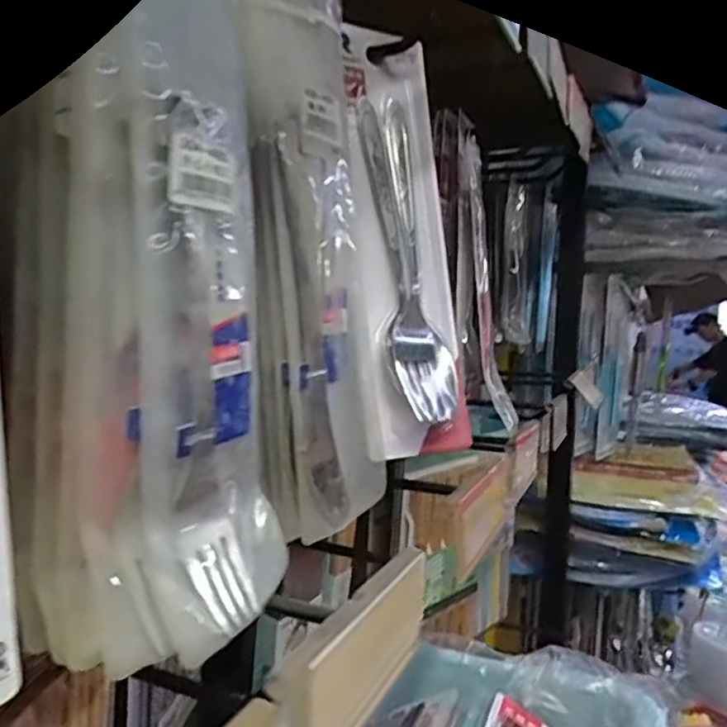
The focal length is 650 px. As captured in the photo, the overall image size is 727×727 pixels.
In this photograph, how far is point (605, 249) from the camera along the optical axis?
91.9 cm

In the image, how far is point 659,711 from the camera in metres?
0.487

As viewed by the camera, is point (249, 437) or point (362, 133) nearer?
point (249, 437)

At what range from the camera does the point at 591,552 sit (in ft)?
2.954

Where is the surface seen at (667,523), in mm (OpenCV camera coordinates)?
(401, 211, 862)

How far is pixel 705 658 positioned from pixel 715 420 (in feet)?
2.315

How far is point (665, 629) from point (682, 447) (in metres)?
0.348

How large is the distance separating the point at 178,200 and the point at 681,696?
1630 millimetres

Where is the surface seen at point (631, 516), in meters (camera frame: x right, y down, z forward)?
(0.360, 0.206, 0.877)

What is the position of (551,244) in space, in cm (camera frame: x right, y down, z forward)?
(23.8, -15.1, 82.8)

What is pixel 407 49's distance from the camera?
1.129ft

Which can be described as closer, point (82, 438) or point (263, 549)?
point (82, 438)

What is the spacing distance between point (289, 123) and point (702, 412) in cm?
111.0

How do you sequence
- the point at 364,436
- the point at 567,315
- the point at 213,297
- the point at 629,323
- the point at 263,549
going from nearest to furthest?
the point at 213,297 → the point at 263,549 → the point at 364,436 → the point at 567,315 → the point at 629,323

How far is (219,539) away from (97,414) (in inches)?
2.32

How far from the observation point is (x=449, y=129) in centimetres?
48.7

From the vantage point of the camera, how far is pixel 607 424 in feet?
3.250

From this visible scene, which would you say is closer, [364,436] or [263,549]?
[263,549]

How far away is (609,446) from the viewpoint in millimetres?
1004

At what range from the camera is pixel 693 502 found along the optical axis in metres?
0.887

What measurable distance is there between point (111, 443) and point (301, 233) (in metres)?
0.114

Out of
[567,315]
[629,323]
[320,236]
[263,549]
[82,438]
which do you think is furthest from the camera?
[629,323]

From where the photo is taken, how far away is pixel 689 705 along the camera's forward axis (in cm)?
138.0
